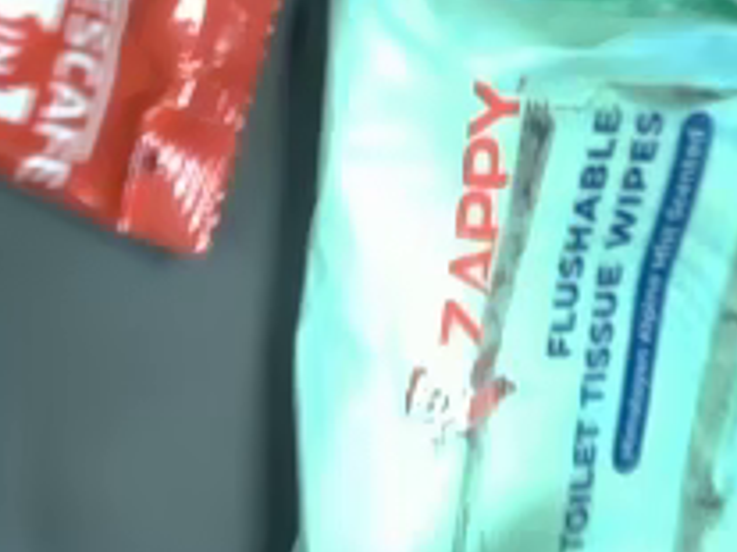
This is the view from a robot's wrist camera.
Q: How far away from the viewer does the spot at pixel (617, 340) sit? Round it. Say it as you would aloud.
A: fifteen centimetres
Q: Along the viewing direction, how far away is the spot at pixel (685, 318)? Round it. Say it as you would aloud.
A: fifteen centimetres
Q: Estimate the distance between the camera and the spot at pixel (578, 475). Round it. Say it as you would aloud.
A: fifteen centimetres
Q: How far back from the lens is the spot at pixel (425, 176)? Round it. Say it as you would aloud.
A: fourteen centimetres
